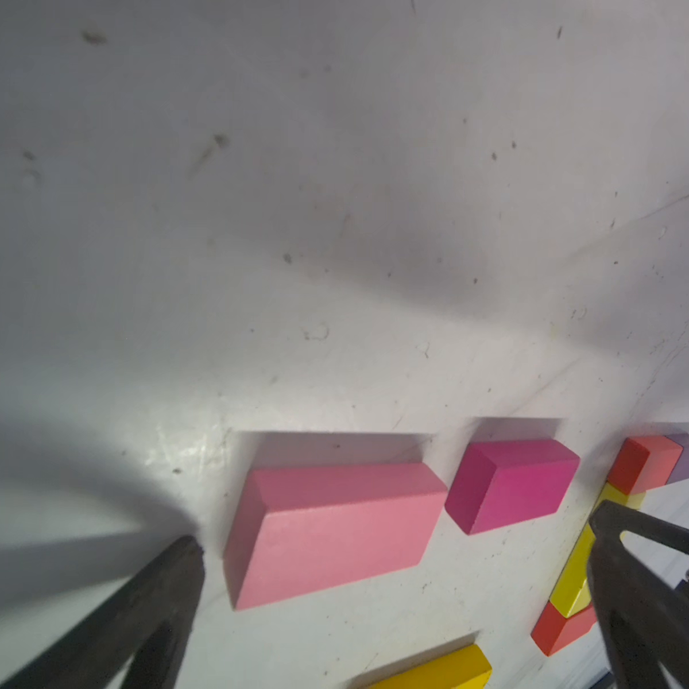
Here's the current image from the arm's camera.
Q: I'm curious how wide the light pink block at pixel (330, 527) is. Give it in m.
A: 0.032
